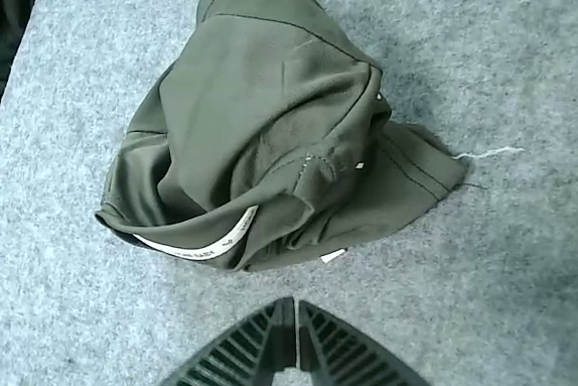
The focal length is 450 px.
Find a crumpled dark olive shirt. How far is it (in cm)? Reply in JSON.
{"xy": [262, 142], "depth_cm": 18.5}
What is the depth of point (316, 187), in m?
0.168
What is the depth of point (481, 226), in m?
0.216
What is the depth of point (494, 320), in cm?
20.7
